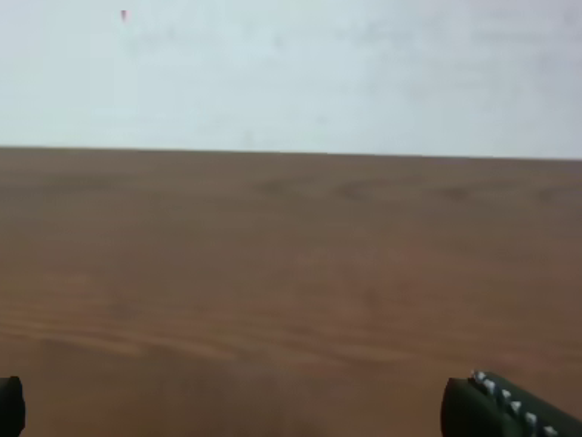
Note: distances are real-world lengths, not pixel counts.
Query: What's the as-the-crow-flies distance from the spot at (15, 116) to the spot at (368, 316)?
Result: 0.521 meters
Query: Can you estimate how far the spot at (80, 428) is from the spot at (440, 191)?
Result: 0.422 meters
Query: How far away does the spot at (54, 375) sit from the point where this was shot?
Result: 0.294 meters
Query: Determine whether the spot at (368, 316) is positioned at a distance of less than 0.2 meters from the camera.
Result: No
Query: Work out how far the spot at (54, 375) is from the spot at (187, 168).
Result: 0.324 meters
